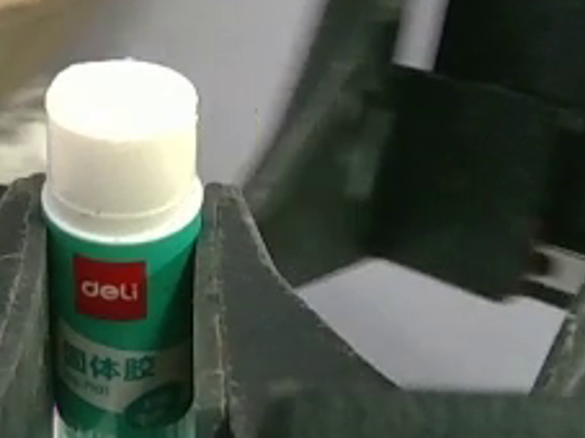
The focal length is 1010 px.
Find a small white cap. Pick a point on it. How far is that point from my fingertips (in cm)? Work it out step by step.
Where the fingertips would meet: pixel (135, 207), depth ≈ 14.9 cm
Small white cap: pixel (124, 181), depth ≈ 11.4 cm
Forward = object depth − fingertip depth = 11.4 − 14.9 = -3.5 cm
Right of the fingertips ≈ 0.0 cm
Down from the fingertips ≈ -0.7 cm
Distance = √(forward² + right² + down²) = √((-3.5)² + 0.0² + (-0.7)²) = 3.6 cm
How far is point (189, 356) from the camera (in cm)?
13.0
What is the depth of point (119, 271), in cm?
11.8
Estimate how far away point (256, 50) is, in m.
0.828
